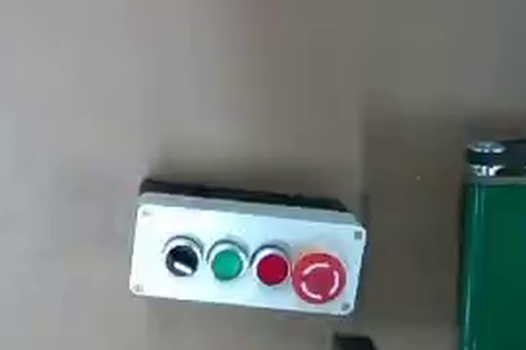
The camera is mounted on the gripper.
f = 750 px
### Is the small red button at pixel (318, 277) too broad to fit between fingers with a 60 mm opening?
no

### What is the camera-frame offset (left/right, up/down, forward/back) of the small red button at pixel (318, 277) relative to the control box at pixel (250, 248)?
47 mm right / 18 mm down / 15 mm back

